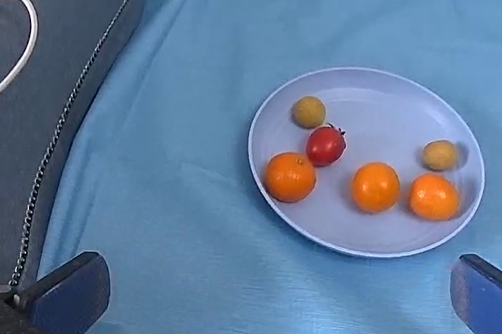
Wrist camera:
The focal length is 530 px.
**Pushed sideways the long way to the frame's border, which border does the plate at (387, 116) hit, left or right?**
left

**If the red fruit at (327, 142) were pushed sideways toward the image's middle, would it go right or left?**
left

